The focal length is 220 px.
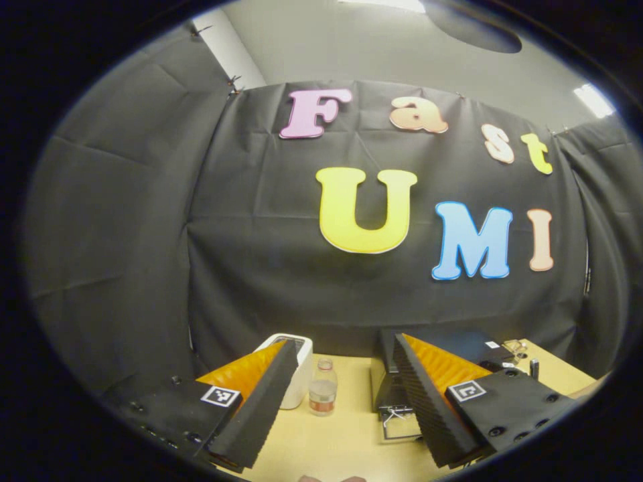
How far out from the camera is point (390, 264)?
0.698 metres

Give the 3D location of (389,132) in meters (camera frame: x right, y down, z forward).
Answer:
(0.260, -0.491, 0.721)

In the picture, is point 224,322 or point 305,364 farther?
point 224,322

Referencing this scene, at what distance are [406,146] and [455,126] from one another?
0.294 meters

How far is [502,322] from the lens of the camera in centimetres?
59.3

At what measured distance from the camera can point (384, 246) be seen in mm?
687

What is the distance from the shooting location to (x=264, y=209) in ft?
2.510

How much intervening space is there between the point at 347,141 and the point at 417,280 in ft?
2.123

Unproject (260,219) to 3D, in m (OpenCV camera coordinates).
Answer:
(-0.225, -0.091, 0.761)

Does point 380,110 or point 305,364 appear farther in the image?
point 380,110

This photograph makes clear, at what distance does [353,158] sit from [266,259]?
530mm

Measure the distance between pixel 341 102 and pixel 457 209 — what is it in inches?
27.83

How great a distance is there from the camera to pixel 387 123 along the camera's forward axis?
724 millimetres

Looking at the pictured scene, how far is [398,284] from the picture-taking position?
0.686 m

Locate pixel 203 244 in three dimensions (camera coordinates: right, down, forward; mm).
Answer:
(-462, 14, 752)

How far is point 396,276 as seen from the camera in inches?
27.21

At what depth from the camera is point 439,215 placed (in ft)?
2.260

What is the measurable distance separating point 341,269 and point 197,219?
0.606 m

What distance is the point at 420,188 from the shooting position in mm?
702

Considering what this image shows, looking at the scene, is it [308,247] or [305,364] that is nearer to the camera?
[305,364]

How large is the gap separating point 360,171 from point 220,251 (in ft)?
2.042
